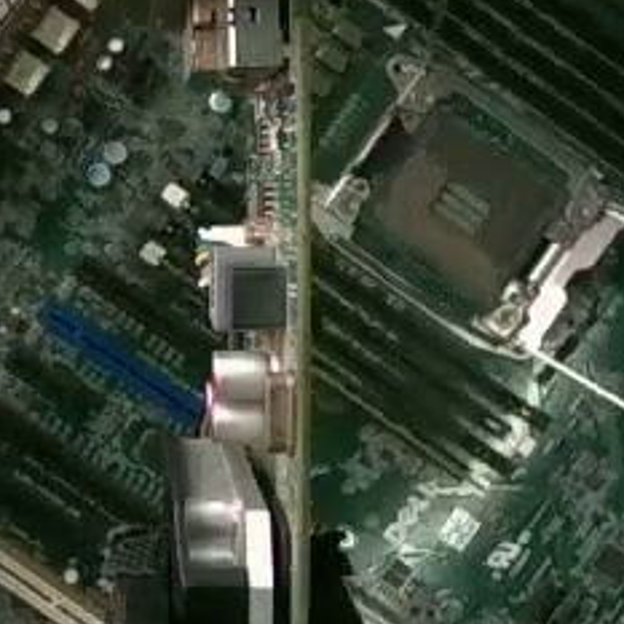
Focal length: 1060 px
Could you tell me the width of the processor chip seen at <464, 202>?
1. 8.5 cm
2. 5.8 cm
2. 5.8 cm
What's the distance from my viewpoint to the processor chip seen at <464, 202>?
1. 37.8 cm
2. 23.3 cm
1. 37.8 cm
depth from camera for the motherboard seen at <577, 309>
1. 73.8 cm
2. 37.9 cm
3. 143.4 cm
2. 37.9 cm
